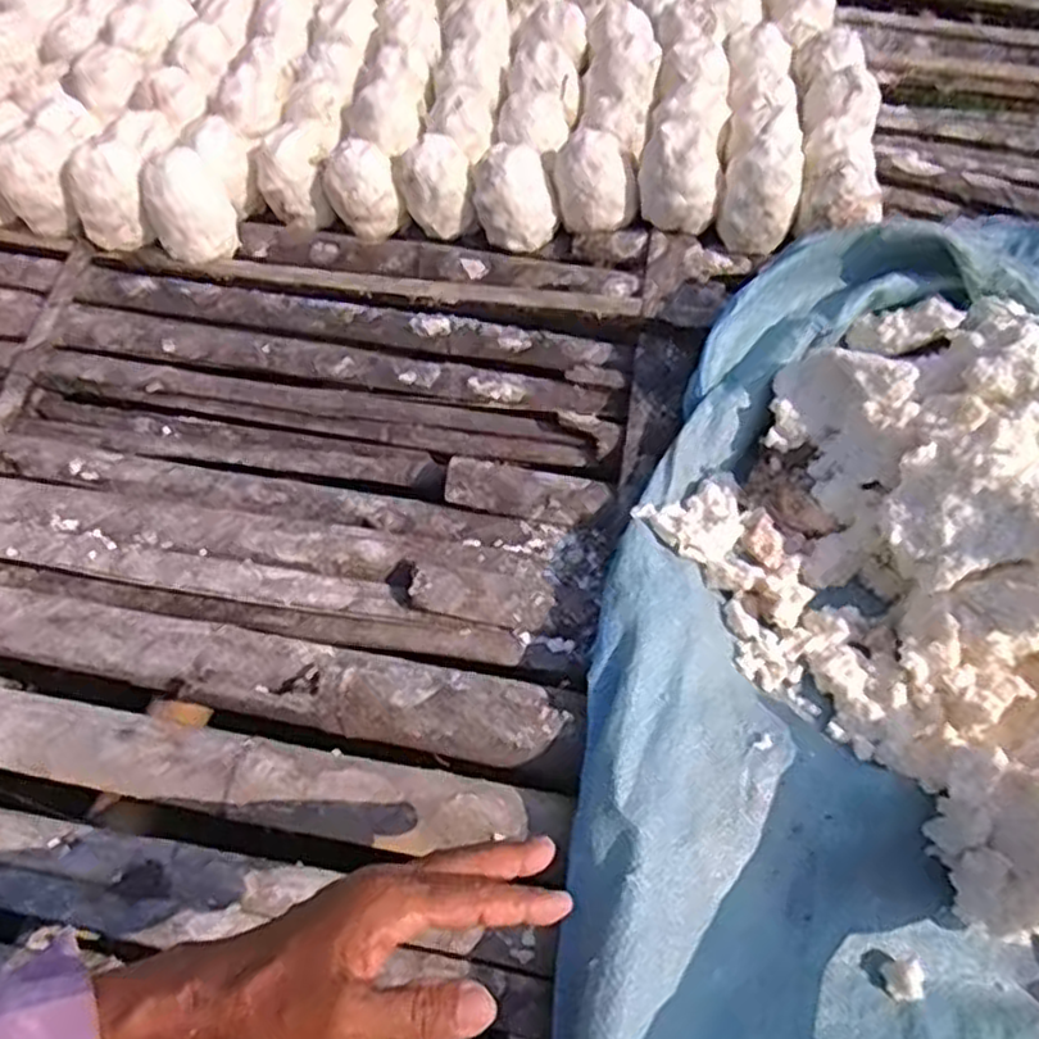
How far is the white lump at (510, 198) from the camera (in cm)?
90.9
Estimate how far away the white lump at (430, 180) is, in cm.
92.5
